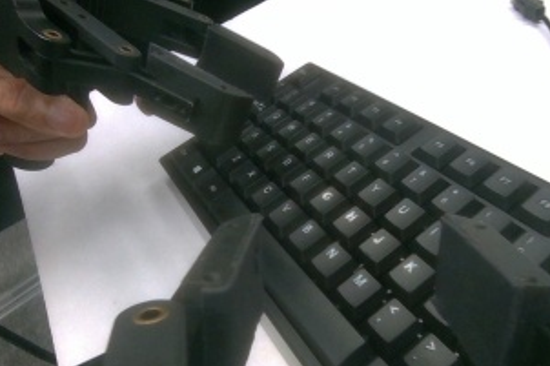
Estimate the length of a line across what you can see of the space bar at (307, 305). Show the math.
Physical size ≈ 1.7 cm
Edge pixels: (290, 320), (322, 294)
Size in the image = √((322 − 290)² + (320 − 294)²) = 41 px
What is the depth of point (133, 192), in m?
0.268
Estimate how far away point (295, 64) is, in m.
0.328
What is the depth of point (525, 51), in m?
0.266
